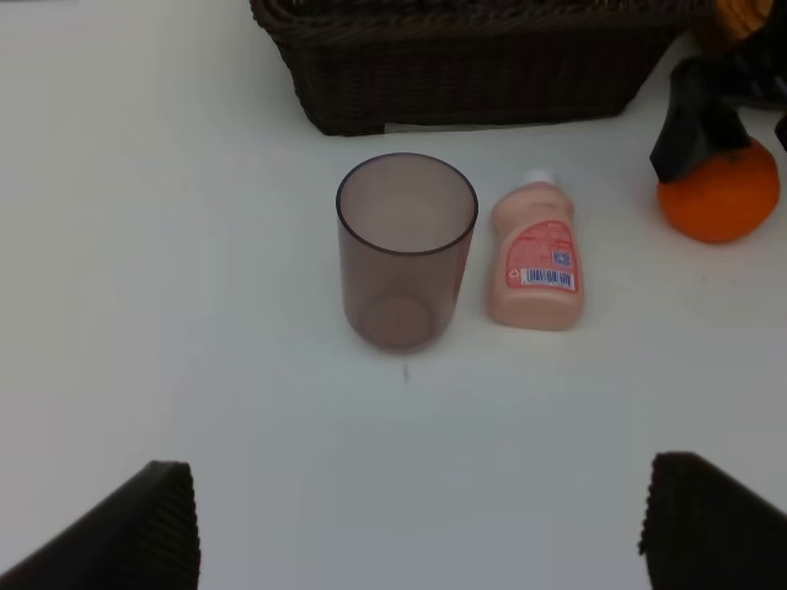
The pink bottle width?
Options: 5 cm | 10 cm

5 cm

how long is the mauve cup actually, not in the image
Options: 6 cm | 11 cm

11 cm

